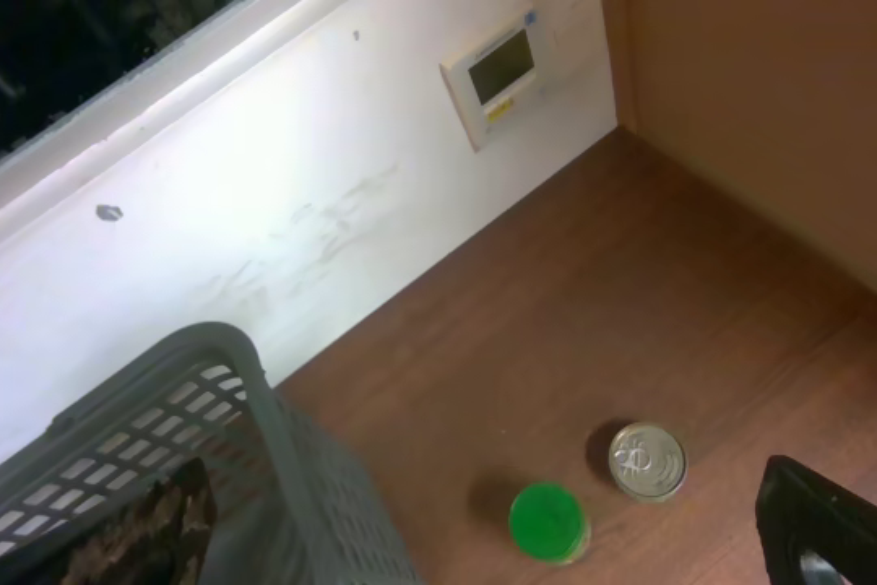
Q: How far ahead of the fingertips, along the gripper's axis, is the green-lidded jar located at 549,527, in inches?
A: I'd say 10.6 in.
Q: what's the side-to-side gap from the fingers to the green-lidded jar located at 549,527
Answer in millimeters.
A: Just about 53 mm to the right.
